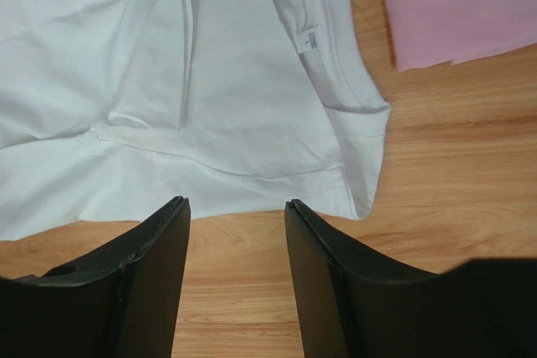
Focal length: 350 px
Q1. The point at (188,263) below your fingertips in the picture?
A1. Yep.

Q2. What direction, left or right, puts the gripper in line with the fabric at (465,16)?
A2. Right.

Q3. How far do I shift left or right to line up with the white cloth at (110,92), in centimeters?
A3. 10.8 cm left.

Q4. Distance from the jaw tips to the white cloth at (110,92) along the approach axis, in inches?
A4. 6.1 in.

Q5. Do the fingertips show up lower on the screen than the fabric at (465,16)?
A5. Yep.

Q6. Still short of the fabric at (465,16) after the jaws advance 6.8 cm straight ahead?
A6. Yep.

